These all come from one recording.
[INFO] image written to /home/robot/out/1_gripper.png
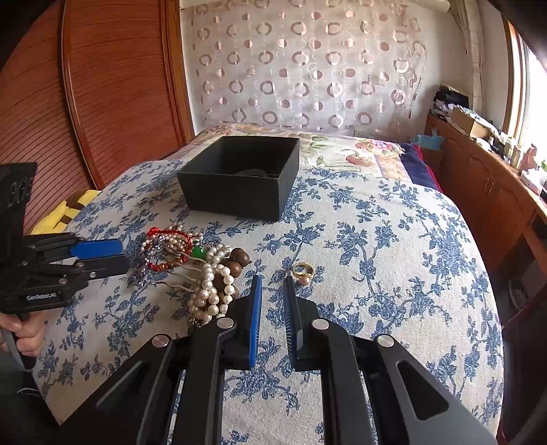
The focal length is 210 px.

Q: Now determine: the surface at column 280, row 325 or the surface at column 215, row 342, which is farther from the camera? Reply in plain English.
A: For the surface at column 280, row 325 versus the surface at column 215, row 342, the deeper object is the surface at column 280, row 325.
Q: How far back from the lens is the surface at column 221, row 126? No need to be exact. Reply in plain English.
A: From the lens, the surface at column 221, row 126 is about 52 inches away.
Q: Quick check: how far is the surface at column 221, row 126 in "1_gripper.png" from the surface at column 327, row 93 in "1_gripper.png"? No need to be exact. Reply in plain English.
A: The segment joining the surface at column 221, row 126 in "1_gripper.png" and the surface at column 327, row 93 in "1_gripper.png" has a length of 42 inches.
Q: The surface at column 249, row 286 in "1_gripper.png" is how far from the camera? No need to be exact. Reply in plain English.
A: Looking through the camera, the surface at column 249, row 286 in "1_gripper.png" is about 7 inches away.
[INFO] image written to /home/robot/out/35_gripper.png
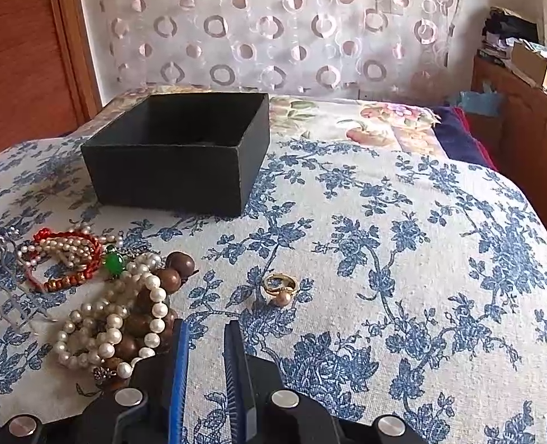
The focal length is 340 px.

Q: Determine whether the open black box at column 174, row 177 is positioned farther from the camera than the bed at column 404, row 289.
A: Yes.
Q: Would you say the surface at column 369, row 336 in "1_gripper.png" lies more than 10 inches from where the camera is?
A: No.
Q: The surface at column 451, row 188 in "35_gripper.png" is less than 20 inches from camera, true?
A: Yes.
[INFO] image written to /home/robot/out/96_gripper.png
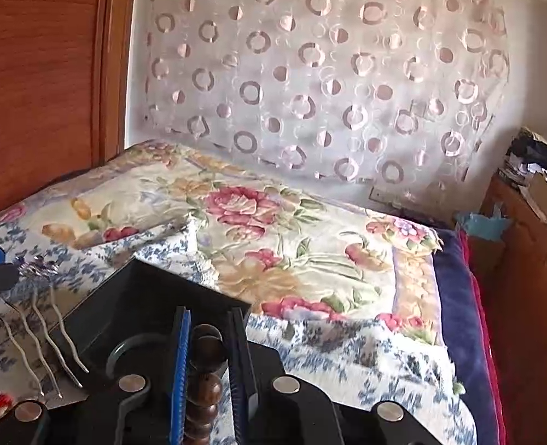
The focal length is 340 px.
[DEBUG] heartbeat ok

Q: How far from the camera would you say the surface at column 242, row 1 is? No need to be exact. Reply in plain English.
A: The estimated depth of the surface at column 242, row 1 from the camera is 67 inches.
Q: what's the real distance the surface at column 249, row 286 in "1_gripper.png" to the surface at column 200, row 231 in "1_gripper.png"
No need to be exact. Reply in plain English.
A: distance from the surface at column 249, row 286 in "1_gripper.png" to the surface at column 200, row 231 in "1_gripper.png" is roughly 4 inches
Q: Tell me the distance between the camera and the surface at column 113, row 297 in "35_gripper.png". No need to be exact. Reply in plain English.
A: The surface at column 113, row 297 in "35_gripper.png" lies at roughly 7 inches from the camera.
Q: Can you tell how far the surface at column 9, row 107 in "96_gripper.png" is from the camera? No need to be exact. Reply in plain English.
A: By my estimate, the surface at column 9, row 107 in "96_gripper.png" is 30 inches from the camera.
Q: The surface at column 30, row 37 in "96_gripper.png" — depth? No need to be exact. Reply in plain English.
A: The surface at column 30, row 37 in "96_gripper.png" appears at a camera distance of 29 inches.
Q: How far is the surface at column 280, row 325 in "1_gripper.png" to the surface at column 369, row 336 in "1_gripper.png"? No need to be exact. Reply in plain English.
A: The surface at column 369, row 336 in "1_gripper.png" lies at a distance from the surface at column 280, row 325 in "1_gripper.png" of about 3 inches.
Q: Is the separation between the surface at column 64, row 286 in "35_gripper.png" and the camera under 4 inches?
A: No.
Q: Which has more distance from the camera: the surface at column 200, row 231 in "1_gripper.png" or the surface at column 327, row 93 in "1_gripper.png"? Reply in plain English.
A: Of the two, the surface at column 327, row 93 in "1_gripper.png" and the surface at column 200, row 231 in "1_gripper.png", the farther is the surface at column 327, row 93 in "1_gripper.png".
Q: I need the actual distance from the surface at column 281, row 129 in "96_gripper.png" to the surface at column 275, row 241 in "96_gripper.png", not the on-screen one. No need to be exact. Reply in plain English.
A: The distance from the surface at column 281, row 129 in "96_gripper.png" to the surface at column 275, row 241 in "96_gripper.png" is 46 inches.
